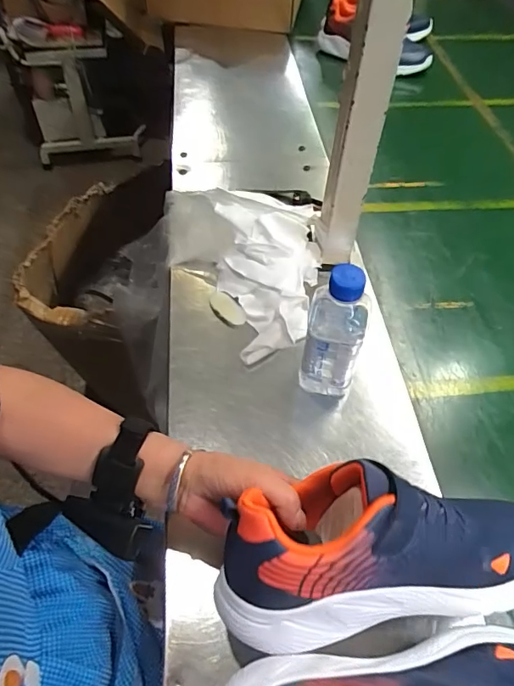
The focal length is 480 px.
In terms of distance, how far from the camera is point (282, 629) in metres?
0.318

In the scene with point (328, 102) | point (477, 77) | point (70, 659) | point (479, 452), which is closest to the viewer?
point (70, 659)

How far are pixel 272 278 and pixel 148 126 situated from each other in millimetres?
1657

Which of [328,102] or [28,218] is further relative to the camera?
[28,218]

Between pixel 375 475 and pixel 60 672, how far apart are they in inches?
10.51

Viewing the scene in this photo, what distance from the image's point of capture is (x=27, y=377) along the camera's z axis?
0.391m

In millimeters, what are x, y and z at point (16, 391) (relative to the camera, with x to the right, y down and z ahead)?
(-189, 38, 375)

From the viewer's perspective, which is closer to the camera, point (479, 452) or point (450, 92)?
point (479, 452)

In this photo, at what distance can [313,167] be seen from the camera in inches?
31.48

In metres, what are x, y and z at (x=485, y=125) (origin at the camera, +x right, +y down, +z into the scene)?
(0.447, -0.425, 0.933)

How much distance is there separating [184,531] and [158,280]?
42.4cm

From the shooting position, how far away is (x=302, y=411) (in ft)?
1.706

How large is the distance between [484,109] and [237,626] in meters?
1.027

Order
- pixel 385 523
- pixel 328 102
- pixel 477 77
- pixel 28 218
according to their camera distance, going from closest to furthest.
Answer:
pixel 385 523 → pixel 328 102 → pixel 477 77 → pixel 28 218

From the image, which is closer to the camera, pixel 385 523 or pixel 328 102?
pixel 385 523

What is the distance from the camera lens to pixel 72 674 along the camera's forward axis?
13.73 inches

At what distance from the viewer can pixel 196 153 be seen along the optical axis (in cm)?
88.7

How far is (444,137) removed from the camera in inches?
35.69

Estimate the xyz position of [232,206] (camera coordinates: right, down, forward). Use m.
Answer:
(-0.032, -0.180, 0.630)

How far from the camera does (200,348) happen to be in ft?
1.876

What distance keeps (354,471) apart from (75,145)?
6.287 ft

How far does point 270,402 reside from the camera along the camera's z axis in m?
0.530

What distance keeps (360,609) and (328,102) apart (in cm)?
95.7
